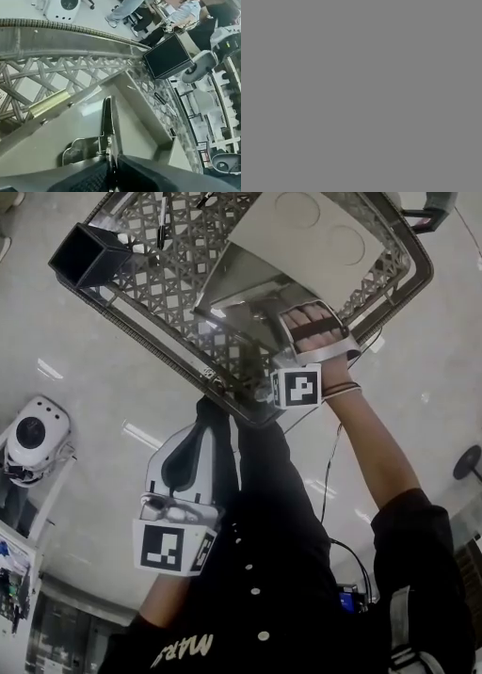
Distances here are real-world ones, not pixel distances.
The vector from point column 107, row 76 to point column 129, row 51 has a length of 14.7 cm.
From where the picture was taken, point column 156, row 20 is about 258.4 cm away.
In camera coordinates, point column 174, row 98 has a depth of 37.9 cm.
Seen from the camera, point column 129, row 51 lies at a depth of 30.9 cm.
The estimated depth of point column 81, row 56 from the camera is 18.5 cm.
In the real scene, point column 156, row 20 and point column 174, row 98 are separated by 309.2 cm, point to point.
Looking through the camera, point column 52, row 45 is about 14.8 cm away.
